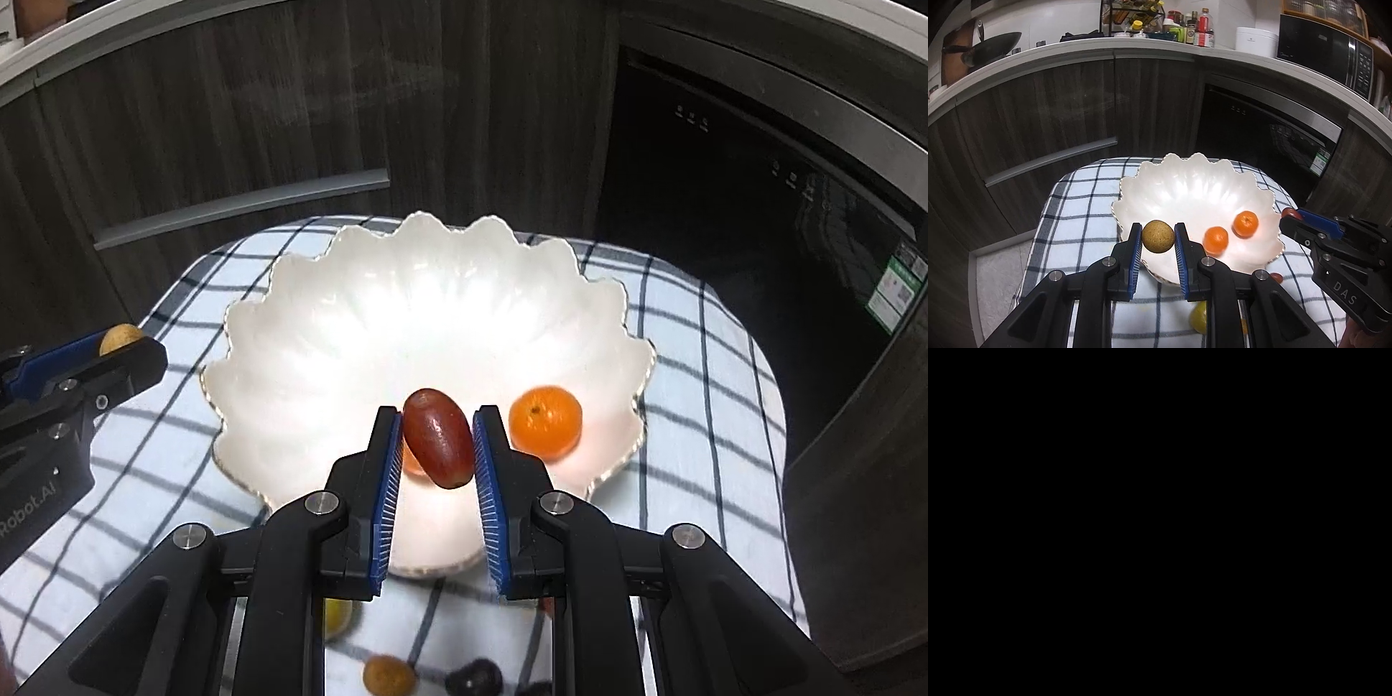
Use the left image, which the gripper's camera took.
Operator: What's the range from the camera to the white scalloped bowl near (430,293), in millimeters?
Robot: Around 372 mm.
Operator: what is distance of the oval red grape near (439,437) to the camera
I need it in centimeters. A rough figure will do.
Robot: Around 11 cm.
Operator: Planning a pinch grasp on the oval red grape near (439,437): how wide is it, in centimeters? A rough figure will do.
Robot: Around 2 cm.
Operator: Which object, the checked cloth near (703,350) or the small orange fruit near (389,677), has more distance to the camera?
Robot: The checked cloth.
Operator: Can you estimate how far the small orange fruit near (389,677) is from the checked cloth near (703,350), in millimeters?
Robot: Around 327 mm.
